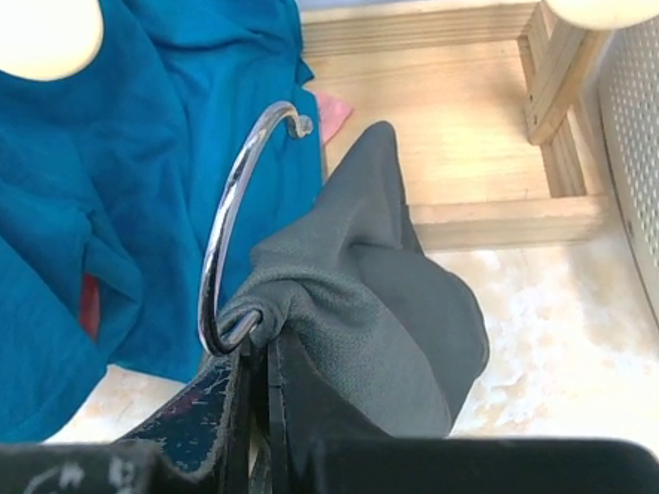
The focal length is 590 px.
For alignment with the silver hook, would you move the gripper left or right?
left
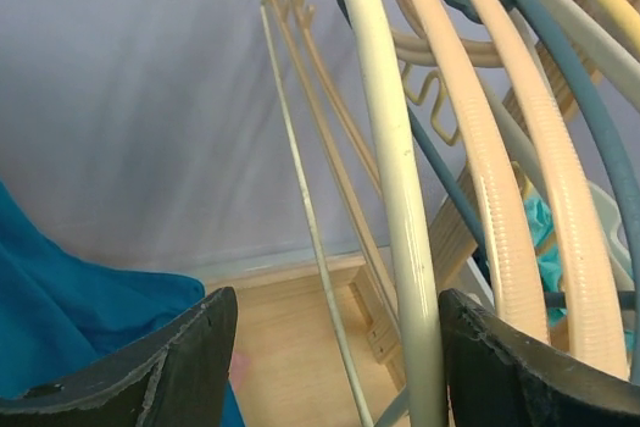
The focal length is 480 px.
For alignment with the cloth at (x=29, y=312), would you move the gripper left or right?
left
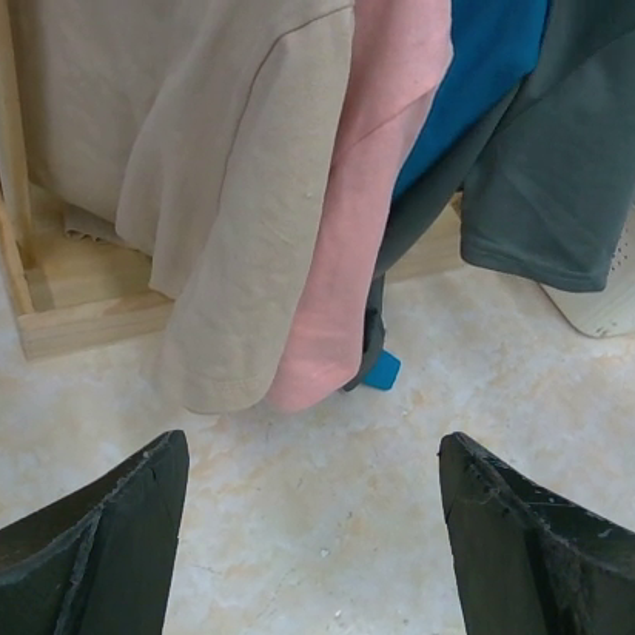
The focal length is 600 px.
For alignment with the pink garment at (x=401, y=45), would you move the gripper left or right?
right
